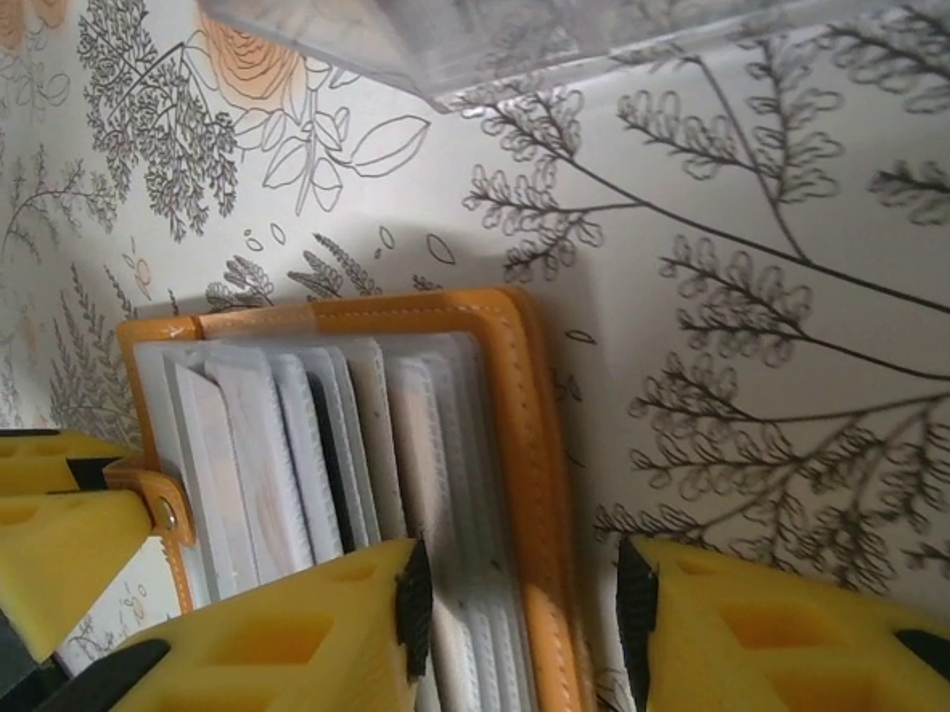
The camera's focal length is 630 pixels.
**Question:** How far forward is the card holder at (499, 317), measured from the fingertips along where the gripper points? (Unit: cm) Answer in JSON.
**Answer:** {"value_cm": 1.5}

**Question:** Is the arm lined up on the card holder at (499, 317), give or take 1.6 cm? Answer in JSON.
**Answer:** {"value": false}

